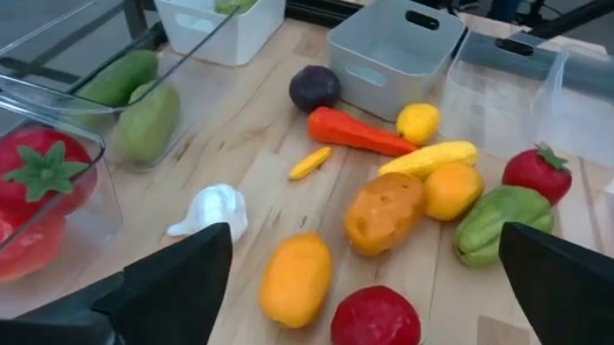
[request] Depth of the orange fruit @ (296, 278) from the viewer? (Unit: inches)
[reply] 11.4 inches
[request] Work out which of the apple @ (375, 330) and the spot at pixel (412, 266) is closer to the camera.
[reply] The apple @ (375, 330)
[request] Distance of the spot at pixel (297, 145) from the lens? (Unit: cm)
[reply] 46.1 centimetres
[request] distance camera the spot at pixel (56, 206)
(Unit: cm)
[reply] 27.5 centimetres
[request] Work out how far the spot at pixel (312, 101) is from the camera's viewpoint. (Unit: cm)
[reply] 46.8 centimetres
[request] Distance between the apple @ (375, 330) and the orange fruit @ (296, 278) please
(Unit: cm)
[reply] 7.1 centimetres
